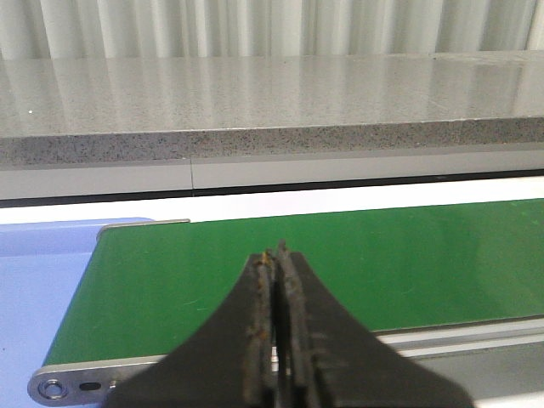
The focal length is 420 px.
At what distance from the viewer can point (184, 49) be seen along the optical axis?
106.5cm

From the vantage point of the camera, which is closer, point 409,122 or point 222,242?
point 222,242

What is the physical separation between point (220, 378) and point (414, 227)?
333 millimetres

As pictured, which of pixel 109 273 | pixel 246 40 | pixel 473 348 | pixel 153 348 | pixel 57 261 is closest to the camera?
pixel 153 348

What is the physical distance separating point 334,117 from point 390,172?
0.12 m

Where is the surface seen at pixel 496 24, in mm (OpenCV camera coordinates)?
(593, -425, 1111)

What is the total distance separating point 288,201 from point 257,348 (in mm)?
487

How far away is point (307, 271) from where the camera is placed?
0.346ft

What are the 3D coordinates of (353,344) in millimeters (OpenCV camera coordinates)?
(14, 27, 72)

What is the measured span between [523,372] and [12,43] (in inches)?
45.81

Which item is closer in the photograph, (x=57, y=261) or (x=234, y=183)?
(x=57, y=261)

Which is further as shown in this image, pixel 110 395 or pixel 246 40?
pixel 246 40

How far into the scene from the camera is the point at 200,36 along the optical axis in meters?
1.03

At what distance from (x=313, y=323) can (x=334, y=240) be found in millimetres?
274

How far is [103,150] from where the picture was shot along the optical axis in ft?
1.74

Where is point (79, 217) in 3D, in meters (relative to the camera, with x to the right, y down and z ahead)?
(-0.240, 0.040, 0.520)

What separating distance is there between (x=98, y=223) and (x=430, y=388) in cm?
44.0

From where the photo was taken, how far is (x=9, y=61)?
998 millimetres

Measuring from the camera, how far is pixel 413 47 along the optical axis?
44.14 inches

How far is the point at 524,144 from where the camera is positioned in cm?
61.4

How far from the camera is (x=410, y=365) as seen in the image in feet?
0.21

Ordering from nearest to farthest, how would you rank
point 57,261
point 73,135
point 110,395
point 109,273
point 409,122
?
point 110,395, point 109,273, point 57,261, point 73,135, point 409,122

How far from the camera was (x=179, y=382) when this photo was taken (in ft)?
0.20
